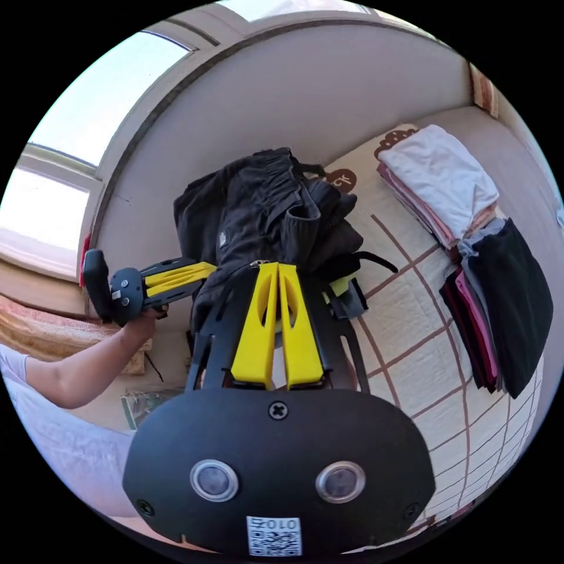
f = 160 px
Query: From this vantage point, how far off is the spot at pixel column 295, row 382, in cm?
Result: Around 6 cm.
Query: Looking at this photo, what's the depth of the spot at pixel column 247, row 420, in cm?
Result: The spot at pixel column 247, row 420 sits about 4 cm away.
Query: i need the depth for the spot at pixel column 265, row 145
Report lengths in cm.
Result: 44 cm, roughly.
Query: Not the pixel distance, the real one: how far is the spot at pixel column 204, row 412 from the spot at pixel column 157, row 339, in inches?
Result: About 70 in apart.
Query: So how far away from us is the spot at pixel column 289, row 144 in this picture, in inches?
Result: The camera is 18 in from the spot at pixel column 289, row 144.
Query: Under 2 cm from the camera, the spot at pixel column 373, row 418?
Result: no
